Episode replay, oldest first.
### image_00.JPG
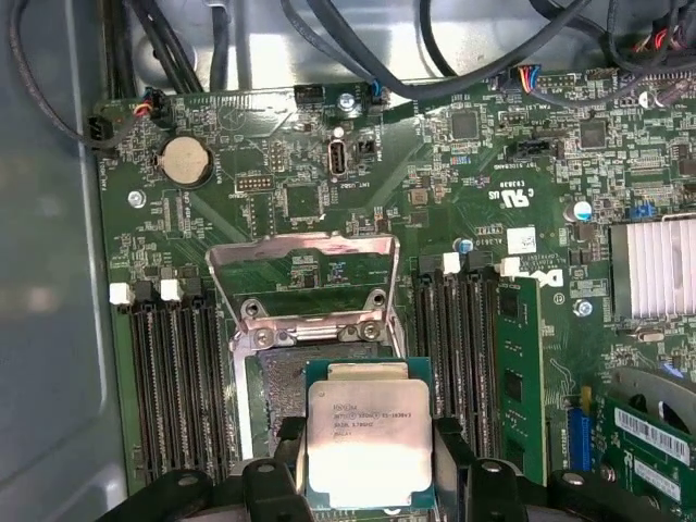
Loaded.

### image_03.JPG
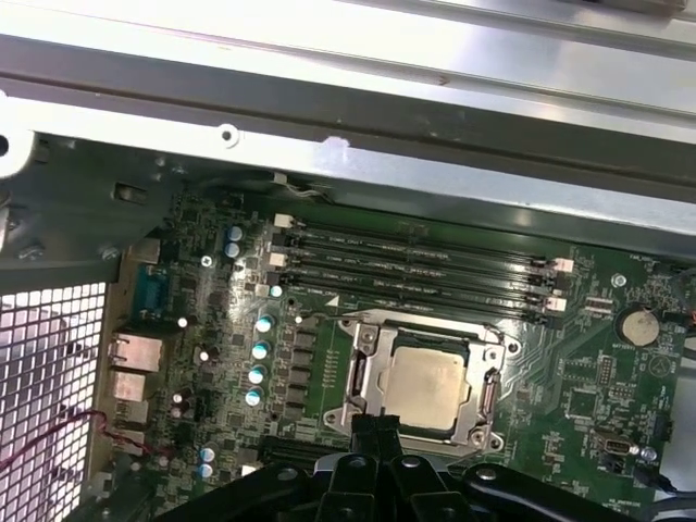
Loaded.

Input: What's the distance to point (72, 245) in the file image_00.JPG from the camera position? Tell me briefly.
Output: It's 170 millimeters away.
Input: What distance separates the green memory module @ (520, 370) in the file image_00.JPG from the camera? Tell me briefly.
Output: 172 millimeters.
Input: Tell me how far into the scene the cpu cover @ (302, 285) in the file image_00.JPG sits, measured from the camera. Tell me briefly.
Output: It's 191 millimeters away.
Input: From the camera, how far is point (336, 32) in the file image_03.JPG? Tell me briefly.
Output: Roughly 258 millimeters from the viewpoint.
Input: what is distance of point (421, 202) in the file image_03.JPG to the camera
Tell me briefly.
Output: Roughly 215 millimeters.
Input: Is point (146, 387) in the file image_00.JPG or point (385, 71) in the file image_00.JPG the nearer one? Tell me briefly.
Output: Point (385, 71) in the file image_00.JPG is nearer.
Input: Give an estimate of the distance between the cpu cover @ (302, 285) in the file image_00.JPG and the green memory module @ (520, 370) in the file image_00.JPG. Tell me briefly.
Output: About 97 millimeters apart.
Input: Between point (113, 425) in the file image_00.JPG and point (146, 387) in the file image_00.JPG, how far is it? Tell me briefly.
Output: I get 22 millimeters.
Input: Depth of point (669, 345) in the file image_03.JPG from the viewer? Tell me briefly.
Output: The depth is 240 millimeters.
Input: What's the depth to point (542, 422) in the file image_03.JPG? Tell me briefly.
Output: It's about 243 millimeters away.
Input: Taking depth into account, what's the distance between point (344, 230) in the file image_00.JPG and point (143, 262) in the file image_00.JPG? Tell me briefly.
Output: Roughly 90 millimeters in a straight line.
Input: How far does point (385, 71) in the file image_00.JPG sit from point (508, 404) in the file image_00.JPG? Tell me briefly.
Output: 143 millimeters or so.
